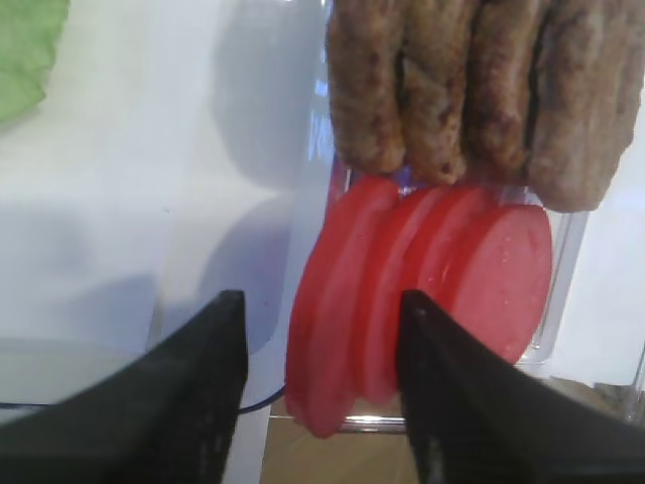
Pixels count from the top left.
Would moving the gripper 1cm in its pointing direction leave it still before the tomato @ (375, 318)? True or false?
True.
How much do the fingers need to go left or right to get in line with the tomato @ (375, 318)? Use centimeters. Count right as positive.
1.6
